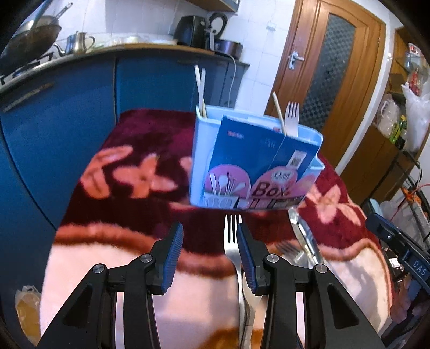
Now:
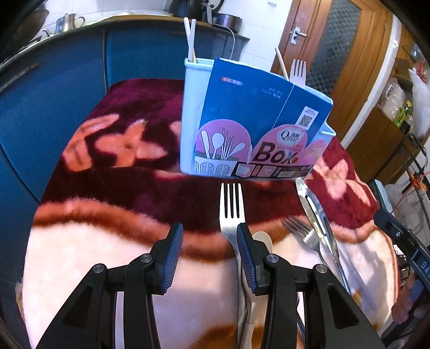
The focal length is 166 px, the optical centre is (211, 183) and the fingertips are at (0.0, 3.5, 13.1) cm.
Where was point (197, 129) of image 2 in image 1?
[206, 172]
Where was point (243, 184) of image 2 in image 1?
[243, 215]
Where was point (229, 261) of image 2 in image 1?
[232, 278]
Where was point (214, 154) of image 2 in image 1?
[219, 191]
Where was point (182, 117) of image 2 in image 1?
[194, 160]
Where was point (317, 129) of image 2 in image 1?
[306, 166]
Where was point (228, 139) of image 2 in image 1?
[232, 180]
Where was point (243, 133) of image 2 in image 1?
[243, 175]
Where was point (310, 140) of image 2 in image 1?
[300, 176]
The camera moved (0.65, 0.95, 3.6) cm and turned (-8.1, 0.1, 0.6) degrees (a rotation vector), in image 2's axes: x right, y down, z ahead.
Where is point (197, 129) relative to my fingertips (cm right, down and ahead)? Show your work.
Same point in image 1: (206, 172)
Lens distortion: small
Corrected for the turn = (206, 172) rotated by (8.1, -0.1, -0.6) degrees = (205, 148)
Disparity in y = 148 - 129 = 19 px
Pixels from centre = 148 - 183 = -35 px
Depth = (focal length × move down - pixels from centre × move ahead) / disparity = (166 × 0.95 - (-35) × 3.6) / 19 = (157.7 - (-126)) / 19 = 283.7 / 19 = 14.9 cm
Right of the camera ≈ -1.3 cm
Down from the camera ≈ -5.0 cm
From the fingertips = (right, down, depth) - fingertips = (-1.3, -5.0, 14.9) - (0.0, 3.5, 13.1) = (-1.3, -8.5, 1.8) cm
Between the fingers? no
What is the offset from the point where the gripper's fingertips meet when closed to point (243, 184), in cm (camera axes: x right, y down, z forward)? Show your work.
Same point in image 1: (243, 215)
Lens distortion: small
Corrected for the turn = (243, 215) rotated by (8.1, -0.1, -0.6) degrees = (242, 191)
Disparity in y = 191 - 184 = 7 px, too small to triangulate
Depth by eye ≈ 18.1 cm
Right of the camera = (x - centre x) × depth / focal length = (243 - 211) × 18.1 / 166 = 3.5 cm
Down from the camera = (y - centre y) × depth / focal length = (184 - 183) × 18.1 / 166 = 0.1 cm
From the fingertips = (right, down, depth) - fingertips = (3.5, 0.1, 18.1) - (0.0, 3.5, 13.1) = (3.5, -3.4, 5.0) cm
Between the fingers? no
